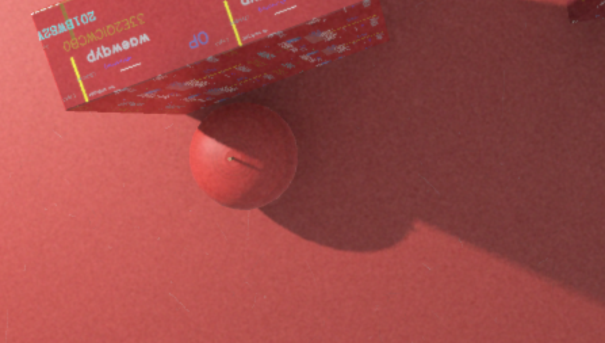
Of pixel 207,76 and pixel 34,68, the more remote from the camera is pixel 34,68.
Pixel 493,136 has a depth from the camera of 25 inches.
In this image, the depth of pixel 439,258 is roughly 25 inches.
